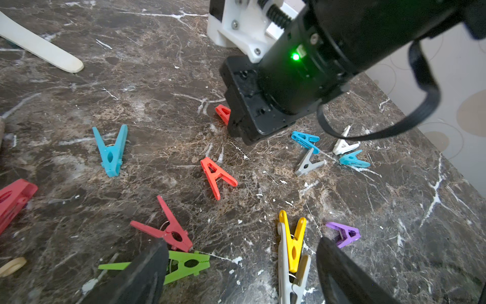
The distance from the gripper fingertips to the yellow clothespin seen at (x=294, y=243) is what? Estimated at 11.2 centimeters.
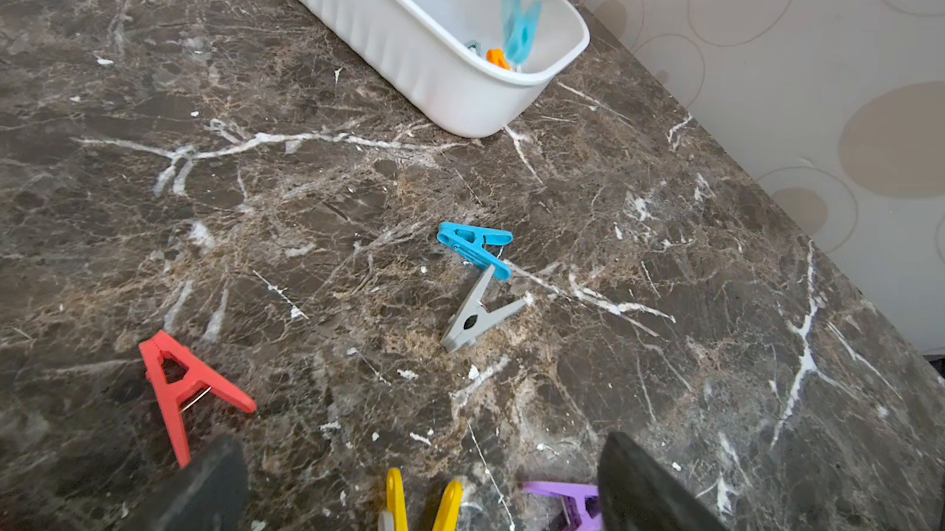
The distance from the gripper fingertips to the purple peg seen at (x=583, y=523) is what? Estimated at 13.0 centimeters.
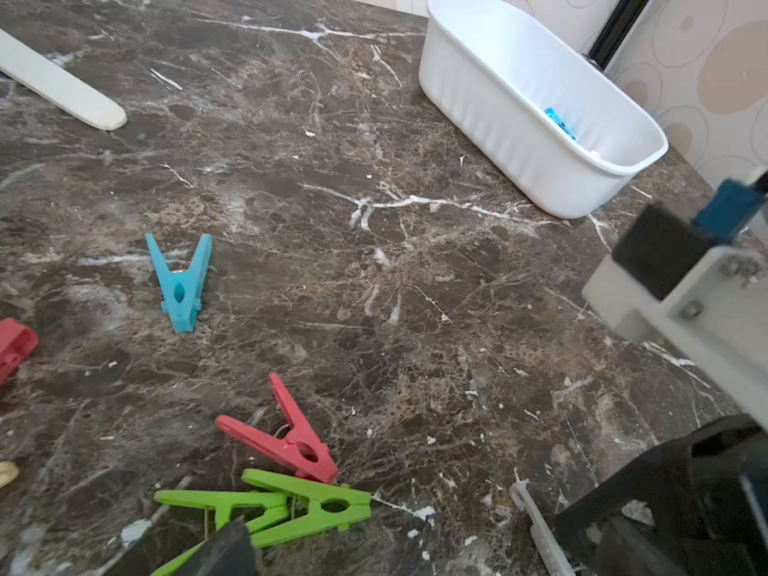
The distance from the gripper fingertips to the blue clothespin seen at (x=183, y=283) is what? Estimated at 16.8 centimeters.
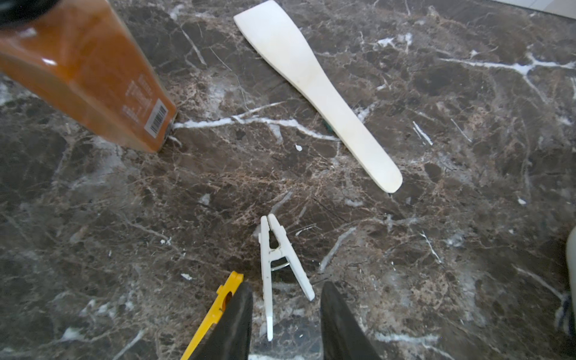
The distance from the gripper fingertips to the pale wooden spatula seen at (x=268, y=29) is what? Estimated at 21.1 centimeters.
